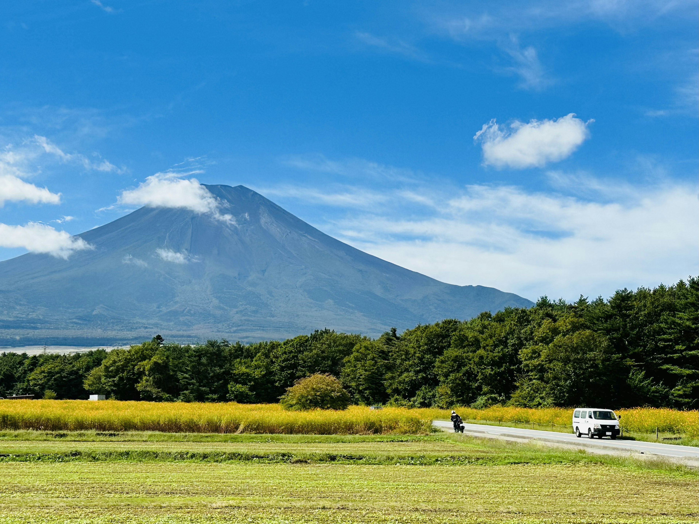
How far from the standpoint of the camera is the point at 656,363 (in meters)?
55.5

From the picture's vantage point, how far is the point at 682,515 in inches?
538

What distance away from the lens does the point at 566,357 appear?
54844mm

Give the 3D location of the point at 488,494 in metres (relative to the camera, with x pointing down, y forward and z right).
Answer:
(6.54, 15.95, 3.90)

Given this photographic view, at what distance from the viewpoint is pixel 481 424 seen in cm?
5091

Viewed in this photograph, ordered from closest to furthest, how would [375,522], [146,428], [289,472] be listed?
[375,522]
[289,472]
[146,428]

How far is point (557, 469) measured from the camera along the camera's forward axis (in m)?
21.5

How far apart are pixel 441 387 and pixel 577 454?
46441mm

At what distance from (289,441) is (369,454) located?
825 centimetres

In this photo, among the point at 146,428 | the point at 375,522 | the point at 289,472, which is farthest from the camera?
the point at 146,428

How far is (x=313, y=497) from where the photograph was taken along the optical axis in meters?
15.2

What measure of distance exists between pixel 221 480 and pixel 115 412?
21.8 metres

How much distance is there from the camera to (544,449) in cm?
2736

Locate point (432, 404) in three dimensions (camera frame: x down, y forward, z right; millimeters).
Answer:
(18553, 73750, 10806)

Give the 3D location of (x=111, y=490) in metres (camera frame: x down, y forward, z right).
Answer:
(6.28, 15.58, -6.52)

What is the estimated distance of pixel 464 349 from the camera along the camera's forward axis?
7319cm

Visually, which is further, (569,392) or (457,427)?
(569,392)

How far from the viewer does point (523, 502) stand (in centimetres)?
1492

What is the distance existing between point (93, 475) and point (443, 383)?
5904 cm

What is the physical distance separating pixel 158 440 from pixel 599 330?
151 ft

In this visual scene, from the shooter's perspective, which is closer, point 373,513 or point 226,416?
point 373,513

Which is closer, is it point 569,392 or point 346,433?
point 346,433

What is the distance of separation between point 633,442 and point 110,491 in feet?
95.1
